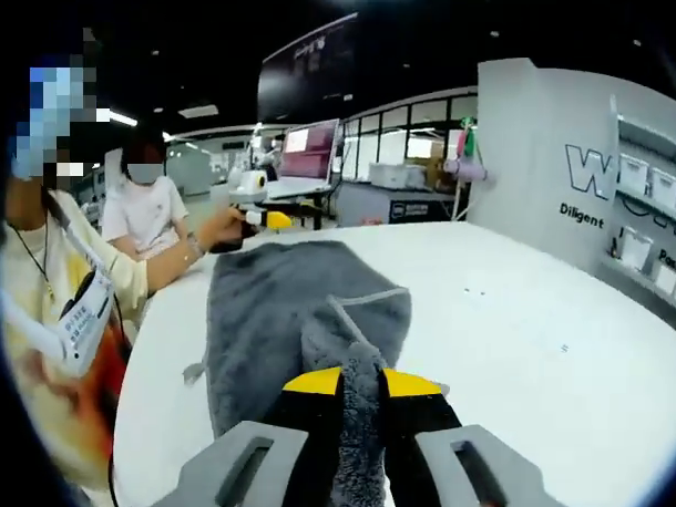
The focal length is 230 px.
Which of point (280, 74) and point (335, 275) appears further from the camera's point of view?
point (280, 74)

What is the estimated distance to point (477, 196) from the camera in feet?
7.754

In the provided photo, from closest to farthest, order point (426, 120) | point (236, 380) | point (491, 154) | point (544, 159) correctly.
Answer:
point (236, 380) → point (544, 159) → point (491, 154) → point (426, 120)

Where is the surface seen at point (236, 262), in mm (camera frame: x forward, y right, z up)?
(493, -228, -19)

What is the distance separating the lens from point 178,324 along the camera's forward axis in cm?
29.2

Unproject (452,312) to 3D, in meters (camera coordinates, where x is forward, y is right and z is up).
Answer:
(0.341, 0.186, -0.096)

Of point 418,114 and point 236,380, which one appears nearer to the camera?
point 236,380

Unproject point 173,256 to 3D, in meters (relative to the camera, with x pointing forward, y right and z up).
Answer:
(0.406, -0.348, -0.002)

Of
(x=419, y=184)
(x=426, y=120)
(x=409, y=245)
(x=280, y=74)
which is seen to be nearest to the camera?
(x=409, y=245)

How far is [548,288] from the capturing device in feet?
1.303

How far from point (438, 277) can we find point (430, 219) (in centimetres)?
226.5

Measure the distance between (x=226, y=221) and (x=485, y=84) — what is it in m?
3.129

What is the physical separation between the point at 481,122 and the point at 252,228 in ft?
9.462

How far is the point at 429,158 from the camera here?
8.722 ft

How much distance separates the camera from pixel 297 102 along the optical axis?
0.748 metres

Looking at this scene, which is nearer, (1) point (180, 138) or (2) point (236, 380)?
(2) point (236, 380)

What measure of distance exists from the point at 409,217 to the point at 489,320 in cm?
222.4

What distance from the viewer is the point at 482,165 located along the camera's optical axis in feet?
6.612

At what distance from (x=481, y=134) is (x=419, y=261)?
8.520ft

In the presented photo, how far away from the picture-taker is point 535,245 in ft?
6.070

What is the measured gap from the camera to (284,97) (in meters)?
0.792

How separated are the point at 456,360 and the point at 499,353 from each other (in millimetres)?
71

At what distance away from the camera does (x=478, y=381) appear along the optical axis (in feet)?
0.671
